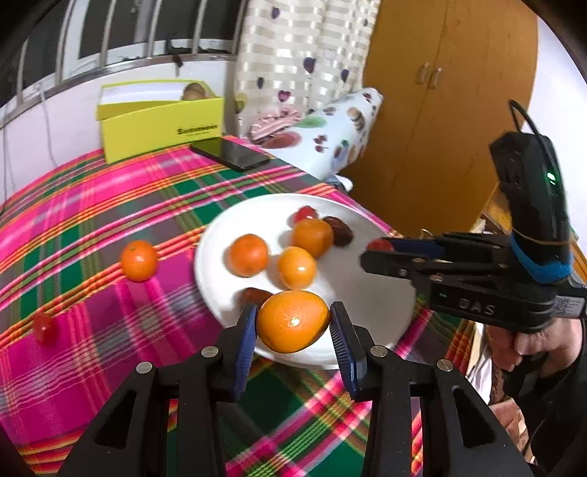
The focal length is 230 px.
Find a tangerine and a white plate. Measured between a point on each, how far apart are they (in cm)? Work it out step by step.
Tangerine: at (247, 257), depth ~ 17.5 cm
White plate: at (380, 303), depth ~ 19.2 cm
Difference in the image plane ~ 12.3 cm
Depth difference = 19.2 - 17.5 = 1.7 cm
Distance = sqrt(difference in the image plane**2 + depth difference**2) = sqrt(12.3**2 + 1.7**2) = 12.4 cm
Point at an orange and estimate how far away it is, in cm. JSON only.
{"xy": [292, 318], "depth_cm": 9.9}
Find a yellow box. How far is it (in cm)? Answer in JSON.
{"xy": [141, 116], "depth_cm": 30.2}
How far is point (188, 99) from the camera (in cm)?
35.6
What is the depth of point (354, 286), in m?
0.204
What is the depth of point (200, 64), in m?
0.460
